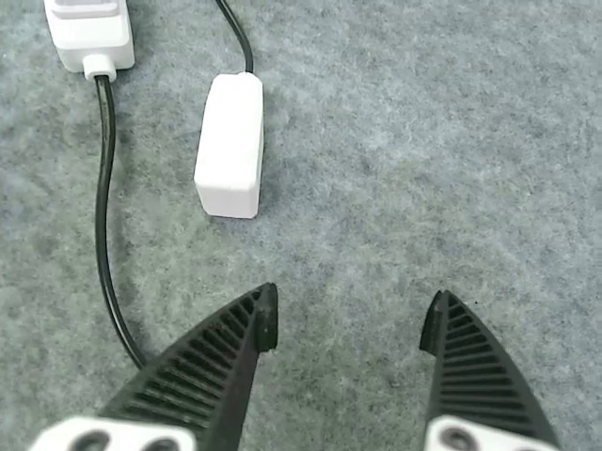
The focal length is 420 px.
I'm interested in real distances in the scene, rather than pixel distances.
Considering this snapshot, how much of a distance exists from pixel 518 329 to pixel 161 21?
0.214 m

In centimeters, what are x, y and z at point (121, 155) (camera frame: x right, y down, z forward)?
(-7.6, -2.9, 17.3)

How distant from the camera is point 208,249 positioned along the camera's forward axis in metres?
0.166

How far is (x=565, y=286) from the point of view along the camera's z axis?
7.64 inches

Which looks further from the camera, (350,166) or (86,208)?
(350,166)

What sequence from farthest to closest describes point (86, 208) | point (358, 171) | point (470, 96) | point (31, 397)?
point (470, 96)
point (358, 171)
point (86, 208)
point (31, 397)

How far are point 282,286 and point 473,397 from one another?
90mm

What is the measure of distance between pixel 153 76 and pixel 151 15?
3.6cm

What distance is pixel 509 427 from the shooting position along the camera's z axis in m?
0.080

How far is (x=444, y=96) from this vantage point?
222mm

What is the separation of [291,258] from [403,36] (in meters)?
0.144

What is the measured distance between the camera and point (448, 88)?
0.224m

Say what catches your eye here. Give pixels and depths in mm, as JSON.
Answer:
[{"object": "plug", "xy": [89, 32], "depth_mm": 169}, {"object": "socket block", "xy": [230, 145], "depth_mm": 153}]

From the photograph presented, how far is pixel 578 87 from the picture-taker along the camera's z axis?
0.247 metres

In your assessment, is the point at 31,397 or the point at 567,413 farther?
the point at 567,413

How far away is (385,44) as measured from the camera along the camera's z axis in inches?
8.93

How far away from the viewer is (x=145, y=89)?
0.612ft

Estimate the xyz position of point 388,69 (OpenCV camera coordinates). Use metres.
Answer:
(0.041, -0.082, 0.221)
